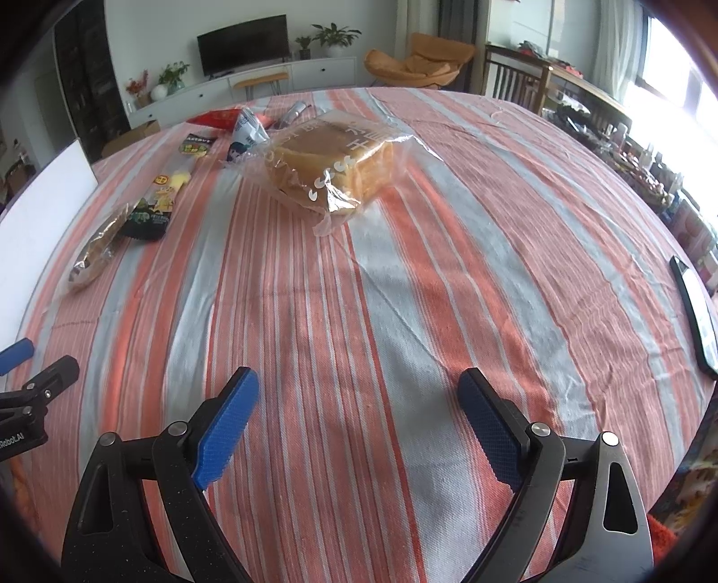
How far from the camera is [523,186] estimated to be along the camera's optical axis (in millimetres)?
209

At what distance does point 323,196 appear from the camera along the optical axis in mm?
137

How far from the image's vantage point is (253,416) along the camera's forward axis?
4.10 inches

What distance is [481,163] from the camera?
0.232 meters

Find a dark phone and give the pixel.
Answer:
(696,310)

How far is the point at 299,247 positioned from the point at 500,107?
549mm

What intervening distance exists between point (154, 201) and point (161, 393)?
0.171 m

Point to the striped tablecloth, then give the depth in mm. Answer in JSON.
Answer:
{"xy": [359, 287], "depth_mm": 143}

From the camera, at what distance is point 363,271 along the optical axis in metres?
0.149

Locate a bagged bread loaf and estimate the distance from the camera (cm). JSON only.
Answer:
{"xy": [332, 162], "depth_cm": 14.0}

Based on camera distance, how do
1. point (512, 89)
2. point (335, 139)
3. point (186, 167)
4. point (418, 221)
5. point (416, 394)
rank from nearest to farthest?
point (416, 394), point (335, 139), point (418, 221), point (186, 167), point (512, 89)

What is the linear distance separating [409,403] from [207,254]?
14.9 centimetres

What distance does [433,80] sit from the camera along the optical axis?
133.0cm

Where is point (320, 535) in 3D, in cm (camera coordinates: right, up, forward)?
(-1.4, -8.9, 7.5)

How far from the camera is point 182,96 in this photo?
1.715 m

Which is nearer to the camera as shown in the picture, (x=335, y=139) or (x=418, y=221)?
(x=335, y=139)

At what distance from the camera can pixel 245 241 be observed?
0.547 feet

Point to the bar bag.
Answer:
[97, 251]

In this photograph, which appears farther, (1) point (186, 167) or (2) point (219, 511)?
(1) point (186, 167)

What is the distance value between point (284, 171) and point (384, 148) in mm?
62

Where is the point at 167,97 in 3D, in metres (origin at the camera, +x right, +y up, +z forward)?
(-1.824, 1.939, 1.658)
